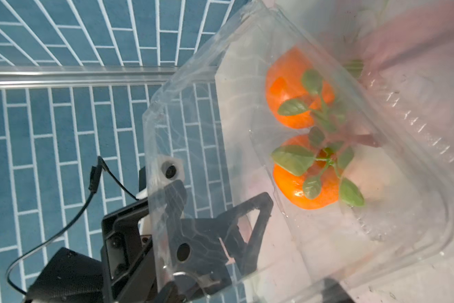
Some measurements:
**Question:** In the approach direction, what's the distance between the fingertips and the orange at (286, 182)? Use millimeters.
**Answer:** Projected onto the approach axis, the distance from the fingertips to the orange at (286, 182) comes to 89 mm.

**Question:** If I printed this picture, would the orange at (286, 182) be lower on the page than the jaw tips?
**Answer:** No.

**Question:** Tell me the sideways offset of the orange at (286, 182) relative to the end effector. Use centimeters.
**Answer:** The lateral move that lines the hand up with the orange at (286, 182) is 3.1 cm right.

